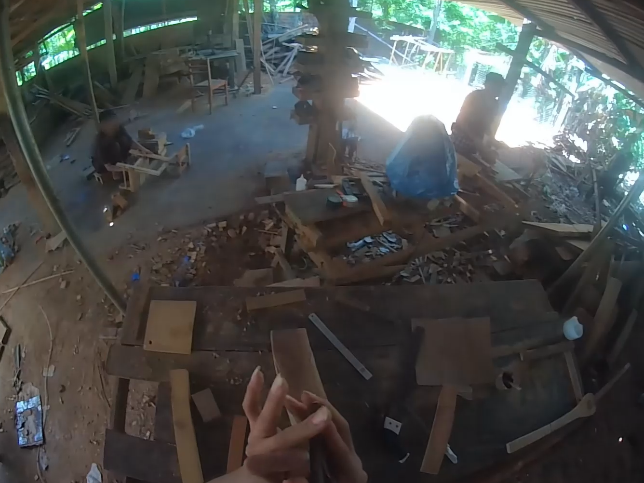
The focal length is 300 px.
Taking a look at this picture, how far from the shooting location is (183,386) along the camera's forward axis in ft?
2.630

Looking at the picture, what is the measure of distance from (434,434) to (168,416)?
0.884m

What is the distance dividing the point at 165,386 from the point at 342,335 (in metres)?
0.651

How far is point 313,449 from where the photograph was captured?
0.216 meters

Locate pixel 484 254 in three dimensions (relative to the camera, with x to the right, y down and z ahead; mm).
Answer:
(1463, 92, 2389)

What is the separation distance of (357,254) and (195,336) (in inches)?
57.85

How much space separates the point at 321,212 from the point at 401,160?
462 mm

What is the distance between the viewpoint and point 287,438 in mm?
211

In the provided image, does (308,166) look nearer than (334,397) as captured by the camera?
No

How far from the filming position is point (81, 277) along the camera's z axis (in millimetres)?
1783

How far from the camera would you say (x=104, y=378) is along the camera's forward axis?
1325 mm

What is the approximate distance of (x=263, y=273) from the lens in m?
2.031

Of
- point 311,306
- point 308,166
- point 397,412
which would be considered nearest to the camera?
point 397,412

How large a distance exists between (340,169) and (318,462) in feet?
8.836

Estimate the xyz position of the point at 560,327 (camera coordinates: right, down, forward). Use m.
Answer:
(1.242, 0.415, 1.125)

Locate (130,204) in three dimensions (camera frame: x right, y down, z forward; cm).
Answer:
(-183.9, -40.0, 241.1)

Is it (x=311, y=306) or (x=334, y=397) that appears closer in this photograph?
(x=334, y=397)

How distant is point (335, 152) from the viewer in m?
2.724

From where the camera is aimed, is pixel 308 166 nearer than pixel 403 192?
No

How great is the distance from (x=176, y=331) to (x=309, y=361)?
0.492 meters

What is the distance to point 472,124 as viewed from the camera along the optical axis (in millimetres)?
2091

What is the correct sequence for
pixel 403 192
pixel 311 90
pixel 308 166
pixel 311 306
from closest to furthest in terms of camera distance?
pixel 311 306, pixel 403 192, pixel 311 90, pixel 308 166

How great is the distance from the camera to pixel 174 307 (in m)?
1.010
